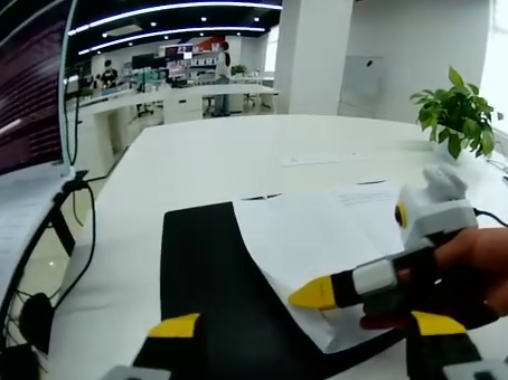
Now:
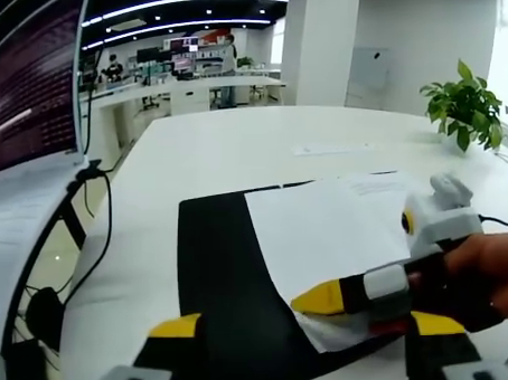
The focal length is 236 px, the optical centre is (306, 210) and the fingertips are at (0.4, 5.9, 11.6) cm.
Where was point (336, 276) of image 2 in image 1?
[327, 273]
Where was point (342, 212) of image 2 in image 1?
[329, 223]
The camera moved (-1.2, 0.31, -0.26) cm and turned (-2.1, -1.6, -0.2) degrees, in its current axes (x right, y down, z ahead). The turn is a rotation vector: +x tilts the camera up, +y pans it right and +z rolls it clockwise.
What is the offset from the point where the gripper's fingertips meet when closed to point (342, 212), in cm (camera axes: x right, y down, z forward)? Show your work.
In image 1: (329, 223)
Lens distortion: small
With the camera's turn undone = (329, 223) rotated by (2.1, 1.6, 0.2) degrees = (336, 214)
Disparity in x = 336 - 342 = -6 px, too small to triangulate
Depth by eye ≈ 37.4 cm
Right of the camera ≈ 5.9 cm
Down from the camera ≈ 0.5 cm
Offset = (right, down, depth) - fingertips = (5.9, 0.5, 37.4) - (0.4, 5.9, 11.6) = (5.5, -5.4, 25.8) cm
If I closed now, would that point be between the fingertips? no
